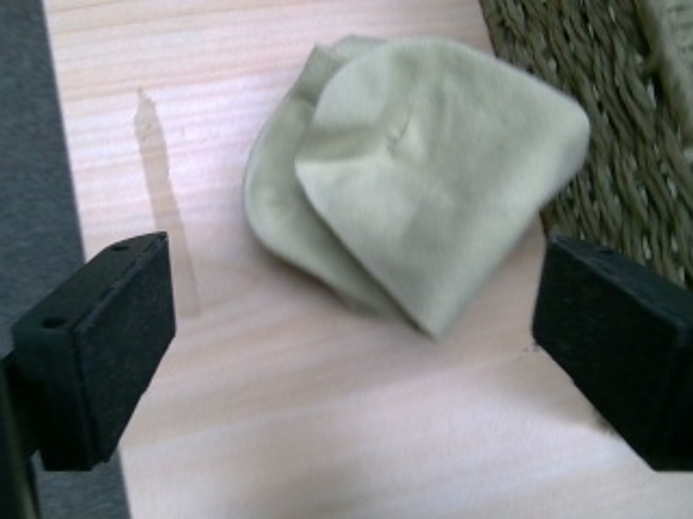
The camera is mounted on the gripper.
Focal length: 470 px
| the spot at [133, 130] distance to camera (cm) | 17.7 |
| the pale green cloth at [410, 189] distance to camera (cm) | 15.0 |
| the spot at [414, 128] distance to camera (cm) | 15.0 |
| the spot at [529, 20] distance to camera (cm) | 17.8 |
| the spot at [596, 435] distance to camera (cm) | 18.7 |
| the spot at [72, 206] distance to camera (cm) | 78.2 |
